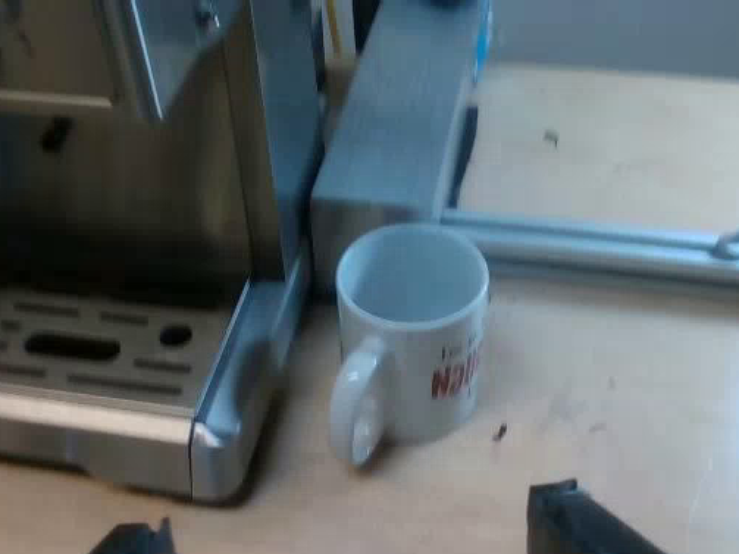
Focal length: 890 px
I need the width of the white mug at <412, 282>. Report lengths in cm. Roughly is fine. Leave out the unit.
7
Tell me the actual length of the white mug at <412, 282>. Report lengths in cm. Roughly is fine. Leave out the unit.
12
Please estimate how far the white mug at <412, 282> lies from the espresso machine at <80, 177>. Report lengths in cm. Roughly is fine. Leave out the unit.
20
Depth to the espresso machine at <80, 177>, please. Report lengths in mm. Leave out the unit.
520
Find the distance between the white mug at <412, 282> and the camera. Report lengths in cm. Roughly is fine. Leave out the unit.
52
